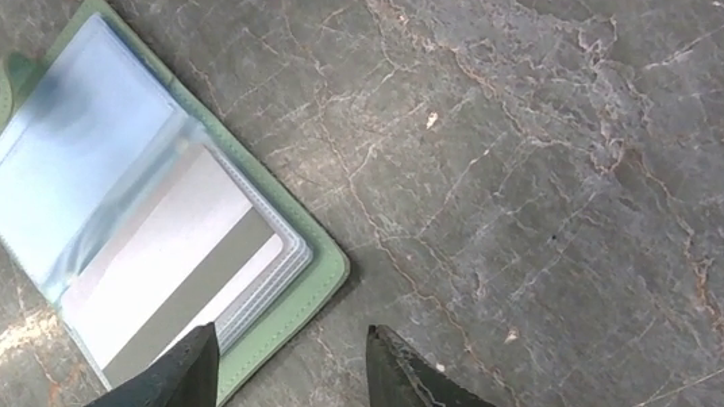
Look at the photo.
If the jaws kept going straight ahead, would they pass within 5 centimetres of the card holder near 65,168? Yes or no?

No.

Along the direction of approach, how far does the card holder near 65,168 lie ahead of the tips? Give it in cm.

9.6 centimetres.

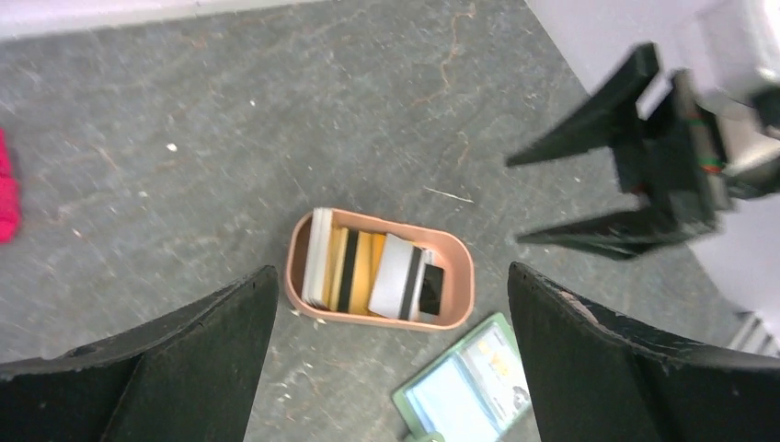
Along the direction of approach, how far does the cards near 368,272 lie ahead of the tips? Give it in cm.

13.7 centimetres.

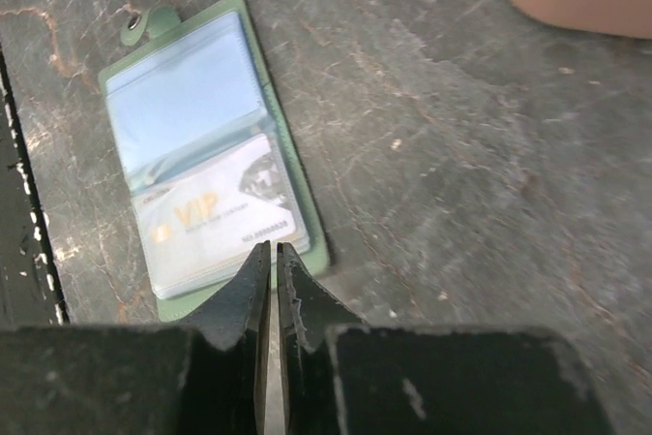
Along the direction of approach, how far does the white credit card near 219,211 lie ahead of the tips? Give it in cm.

5.2 centimetres.

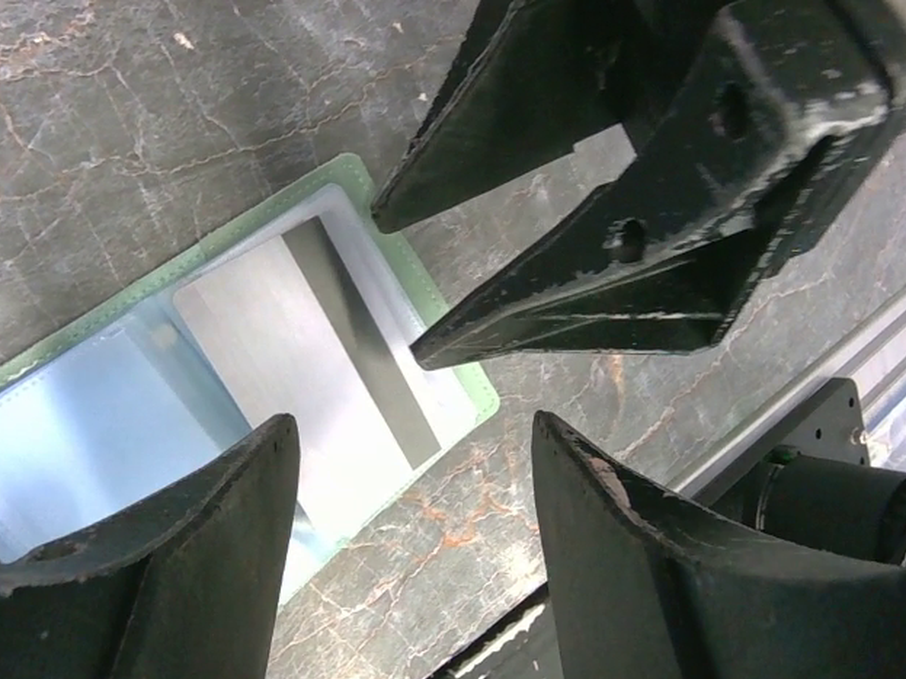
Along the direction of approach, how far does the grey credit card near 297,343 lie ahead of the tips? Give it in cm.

3.9 centimetres.

